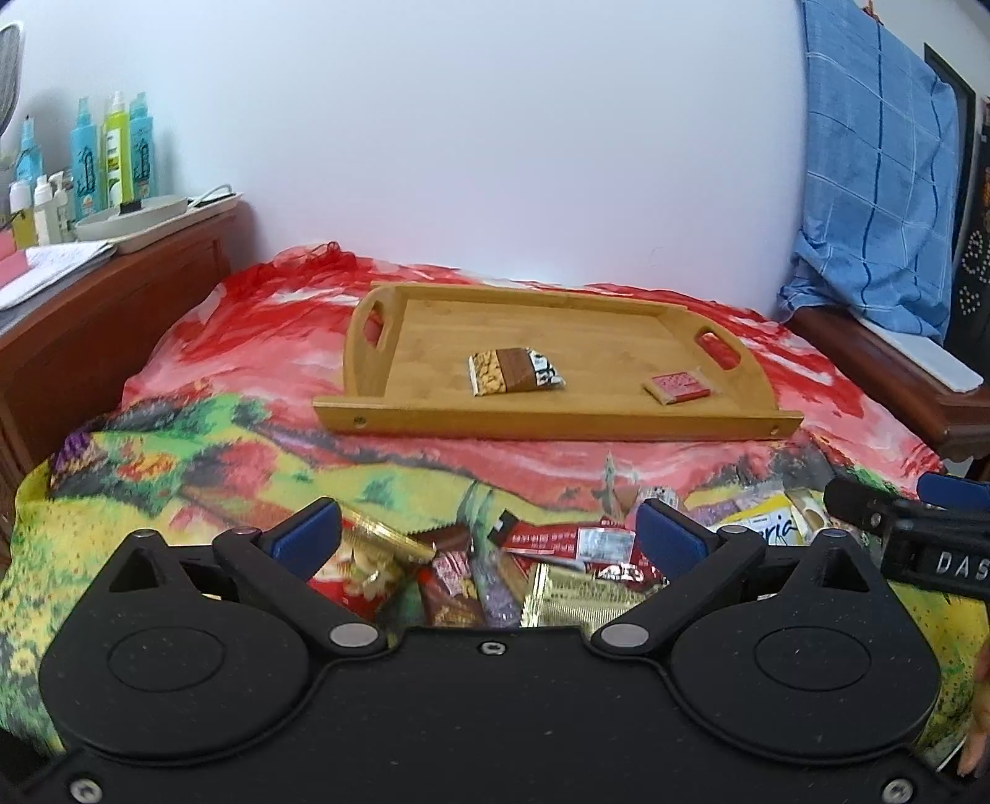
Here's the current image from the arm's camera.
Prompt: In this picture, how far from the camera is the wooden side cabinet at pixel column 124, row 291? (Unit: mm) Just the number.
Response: 360

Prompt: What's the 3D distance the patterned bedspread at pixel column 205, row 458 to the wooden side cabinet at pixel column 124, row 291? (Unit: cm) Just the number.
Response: 25.3

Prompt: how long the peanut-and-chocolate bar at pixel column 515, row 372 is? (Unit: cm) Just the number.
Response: 6.6

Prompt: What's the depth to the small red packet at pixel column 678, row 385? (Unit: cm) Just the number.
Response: 37.2

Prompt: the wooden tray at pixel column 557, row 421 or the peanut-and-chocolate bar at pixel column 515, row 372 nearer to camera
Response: wooden tray

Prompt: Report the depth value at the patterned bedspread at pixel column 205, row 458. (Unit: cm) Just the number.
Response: 27.1

